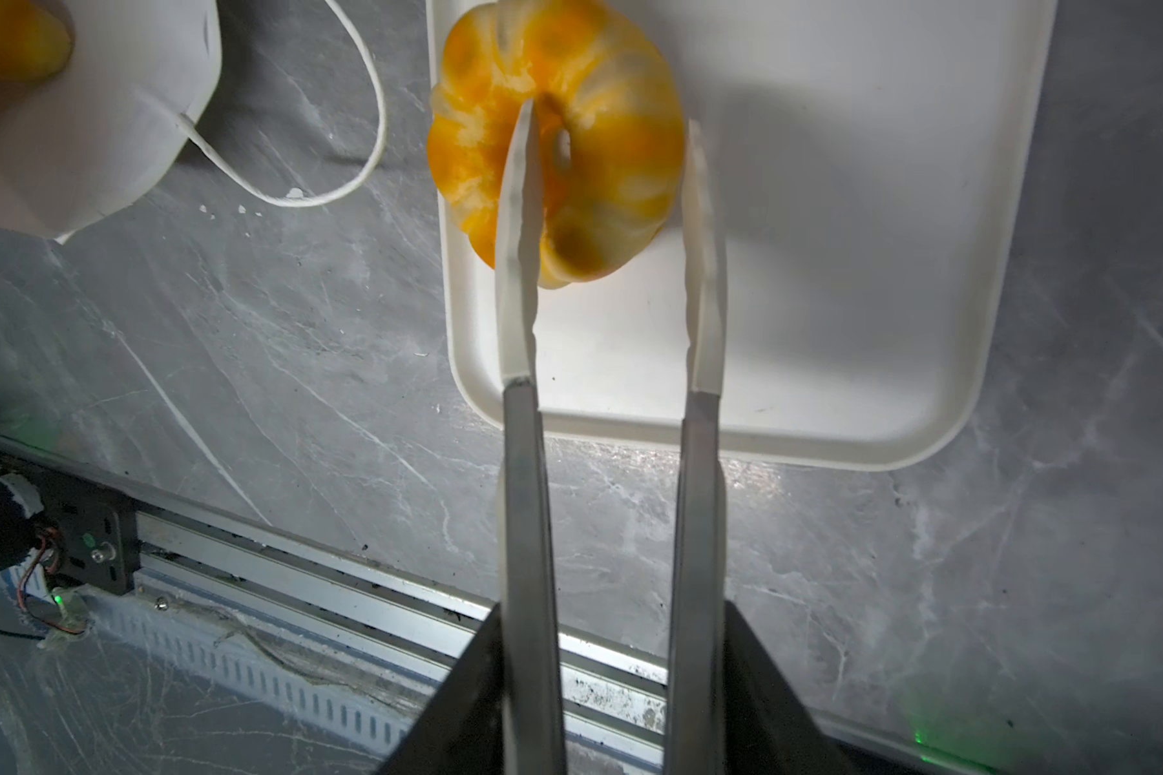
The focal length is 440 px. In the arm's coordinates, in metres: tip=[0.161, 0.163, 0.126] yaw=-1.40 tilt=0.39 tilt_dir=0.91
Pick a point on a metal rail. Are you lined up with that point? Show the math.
Metal rail: pixel (299, 557)
Going straight down, the gripper lands at: (606, 623)
Offset right in the image ~ -0.238 m
Offset up in the image ~ -0.092 m (measured in the arm's xy plane; from this camera angle, the point appears above the landing spot)
Image right, in the arm's axes = (cos(yaw), sin(yaw)) = (cos(-1.40), sin(-1.40)) = (0.170, -0.985)
Image up, in the arm's axes = (-sin(yaw), cos(yaw)) = (0.985, 0.170)
Move = offset right * image right + offset up * image up = -0.238 * (0.170, -0.985) + (-0.092) * (0.985, 0.170) = (-0.131, 0.219) m
New position = tip + move = (0.161, 0.163) + (-0.131, 0.219) = (0.030, 0.382) m
Distance to move = sqrt((-0.131)**2 + 0.219**2) = 0.255 m
Lined up (within 0.02 m)? 0.255 >= 0.02, so no
